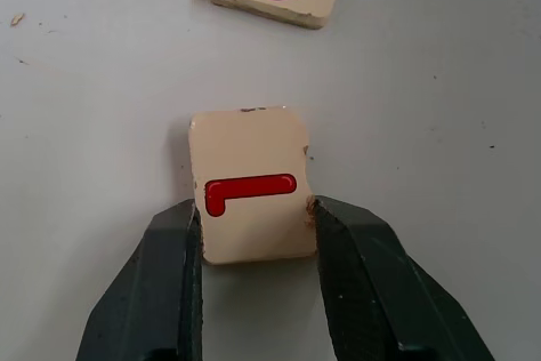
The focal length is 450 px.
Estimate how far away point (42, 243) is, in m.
0.101
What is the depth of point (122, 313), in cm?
6.5
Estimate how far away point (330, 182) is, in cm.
10.7
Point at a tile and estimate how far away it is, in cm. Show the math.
Location: (249, 151)
Edge pixels: (246, 110), (258, 259)
Apparent size = √((258 − 246)² + (259 − 110)²) = 149 px
Physical size ≈ 3.3 cm
Depth = focal length × physical size ÷ apparent size = 450 × 3.3 ÷ 149 = 10.0 cm
